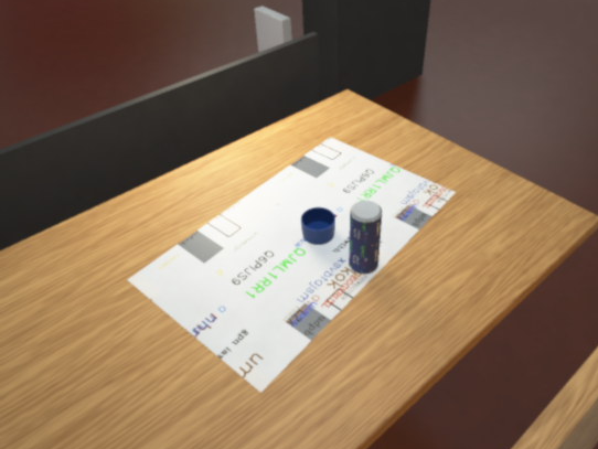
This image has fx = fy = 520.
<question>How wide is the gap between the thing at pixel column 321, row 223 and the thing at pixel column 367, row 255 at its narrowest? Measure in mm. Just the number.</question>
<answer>56</answer>
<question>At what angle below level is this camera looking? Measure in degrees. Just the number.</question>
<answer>43</answer>
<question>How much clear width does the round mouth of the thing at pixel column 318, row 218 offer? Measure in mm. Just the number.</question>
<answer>61</answer>
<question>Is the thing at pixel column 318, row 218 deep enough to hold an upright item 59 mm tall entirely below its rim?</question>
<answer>No.</answer>
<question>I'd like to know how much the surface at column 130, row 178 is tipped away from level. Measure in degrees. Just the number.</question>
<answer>90</answer>
